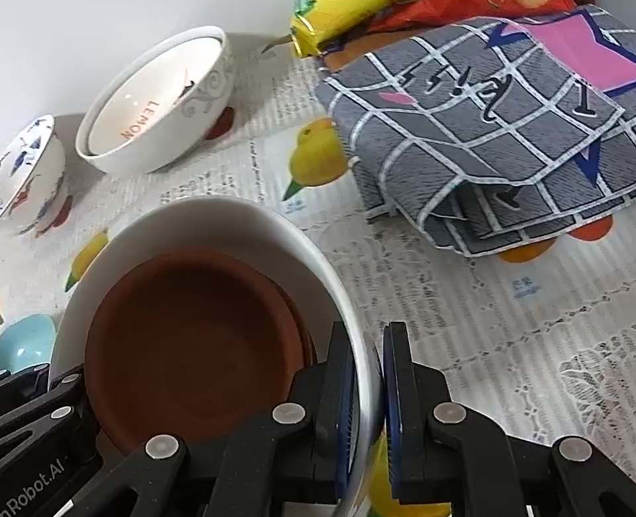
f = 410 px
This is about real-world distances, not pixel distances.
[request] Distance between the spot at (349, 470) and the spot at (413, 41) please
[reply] 30.0cm
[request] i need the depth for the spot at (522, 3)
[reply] 26.5cm
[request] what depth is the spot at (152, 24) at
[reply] 40.6cm
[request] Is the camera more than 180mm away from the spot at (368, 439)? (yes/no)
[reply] No
